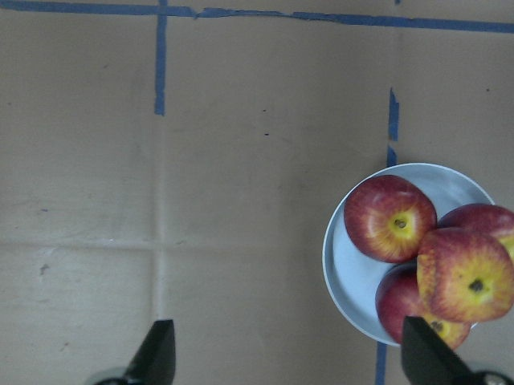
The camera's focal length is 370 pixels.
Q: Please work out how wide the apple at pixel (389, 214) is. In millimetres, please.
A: Close to 70 mm.
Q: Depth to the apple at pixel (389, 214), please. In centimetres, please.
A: Its depth is about 31.0 cm.
